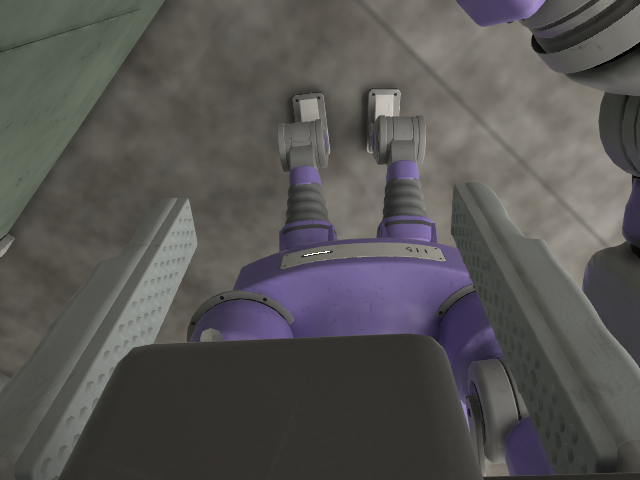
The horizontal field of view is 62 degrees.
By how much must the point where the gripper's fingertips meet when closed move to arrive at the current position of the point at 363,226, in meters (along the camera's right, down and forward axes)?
(0.132, -0.033, 1.458)

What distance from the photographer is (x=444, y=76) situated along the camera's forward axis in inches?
55.57

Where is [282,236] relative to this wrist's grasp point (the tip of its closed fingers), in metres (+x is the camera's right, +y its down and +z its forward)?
(-0.068, 0.002, 0.795)

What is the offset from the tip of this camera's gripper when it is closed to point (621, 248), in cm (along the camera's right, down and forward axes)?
(15.0, 1.2, 9.9)

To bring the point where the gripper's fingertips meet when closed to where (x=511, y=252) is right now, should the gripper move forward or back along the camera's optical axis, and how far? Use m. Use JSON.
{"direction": "back", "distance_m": 0.045}

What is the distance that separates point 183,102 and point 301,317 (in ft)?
2.999

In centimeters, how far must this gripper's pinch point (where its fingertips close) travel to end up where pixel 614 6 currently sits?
12.7

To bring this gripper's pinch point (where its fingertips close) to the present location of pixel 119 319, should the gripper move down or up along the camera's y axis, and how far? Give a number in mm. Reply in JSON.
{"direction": "down", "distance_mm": 25}

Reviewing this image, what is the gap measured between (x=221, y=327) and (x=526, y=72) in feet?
3.698

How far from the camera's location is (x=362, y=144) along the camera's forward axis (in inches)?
59.19

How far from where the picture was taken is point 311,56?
139.3cm

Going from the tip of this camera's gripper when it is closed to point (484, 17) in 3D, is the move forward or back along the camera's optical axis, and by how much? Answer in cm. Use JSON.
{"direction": "forward", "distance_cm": 4.1}

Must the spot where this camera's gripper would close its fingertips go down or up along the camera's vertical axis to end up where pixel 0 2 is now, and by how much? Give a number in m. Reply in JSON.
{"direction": "up", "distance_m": 0.249}

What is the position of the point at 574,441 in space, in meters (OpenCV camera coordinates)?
(0.039, 0.031, 0.082)

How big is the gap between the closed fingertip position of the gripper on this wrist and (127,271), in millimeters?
64

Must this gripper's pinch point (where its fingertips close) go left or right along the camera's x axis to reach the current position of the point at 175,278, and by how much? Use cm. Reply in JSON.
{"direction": "left", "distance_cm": 4.1}

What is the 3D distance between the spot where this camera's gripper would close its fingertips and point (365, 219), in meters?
1.454

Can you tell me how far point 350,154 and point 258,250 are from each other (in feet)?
1.382

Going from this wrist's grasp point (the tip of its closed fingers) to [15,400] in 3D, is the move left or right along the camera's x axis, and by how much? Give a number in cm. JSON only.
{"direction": "left", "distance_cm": 5.2}

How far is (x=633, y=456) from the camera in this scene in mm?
72
